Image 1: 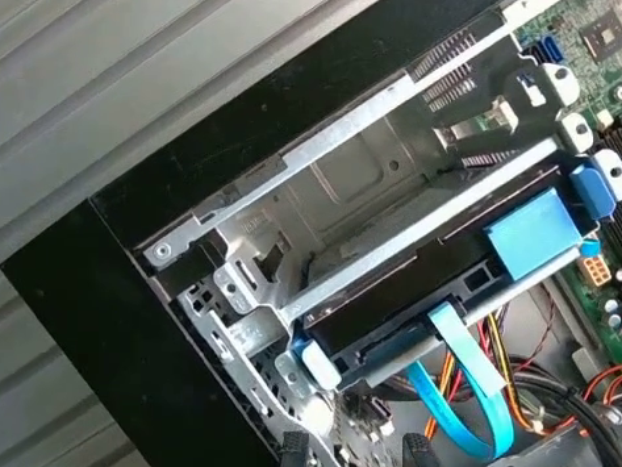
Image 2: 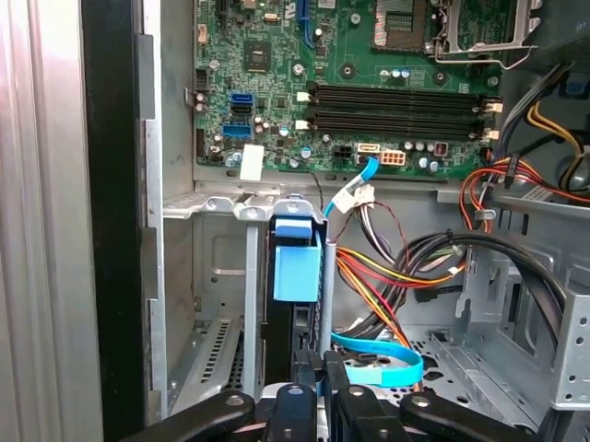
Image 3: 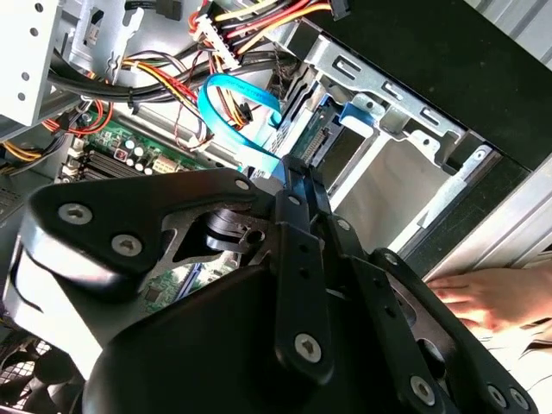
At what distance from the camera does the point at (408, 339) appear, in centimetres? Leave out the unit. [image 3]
7.8
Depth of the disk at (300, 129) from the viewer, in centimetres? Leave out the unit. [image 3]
17.8
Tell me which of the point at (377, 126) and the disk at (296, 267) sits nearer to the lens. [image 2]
disk at (296, 267)
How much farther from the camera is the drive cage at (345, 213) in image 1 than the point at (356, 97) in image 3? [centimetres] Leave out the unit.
16.3
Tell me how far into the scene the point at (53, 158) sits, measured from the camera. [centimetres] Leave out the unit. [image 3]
33.2
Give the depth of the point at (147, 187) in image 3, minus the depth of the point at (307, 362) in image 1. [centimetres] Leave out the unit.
-7.6
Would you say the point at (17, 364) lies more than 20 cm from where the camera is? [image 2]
yes
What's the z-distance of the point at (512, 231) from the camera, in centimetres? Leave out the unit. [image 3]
39.0
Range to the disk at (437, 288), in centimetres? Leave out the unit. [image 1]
17.4
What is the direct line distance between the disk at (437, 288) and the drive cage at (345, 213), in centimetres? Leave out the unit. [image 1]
15.3
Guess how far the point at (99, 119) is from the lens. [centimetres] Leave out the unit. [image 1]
32.5
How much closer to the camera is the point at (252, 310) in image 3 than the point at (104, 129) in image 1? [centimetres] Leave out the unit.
24.9
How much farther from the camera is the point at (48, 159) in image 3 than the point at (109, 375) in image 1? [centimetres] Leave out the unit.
17.5
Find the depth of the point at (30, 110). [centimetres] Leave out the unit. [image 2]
30.2
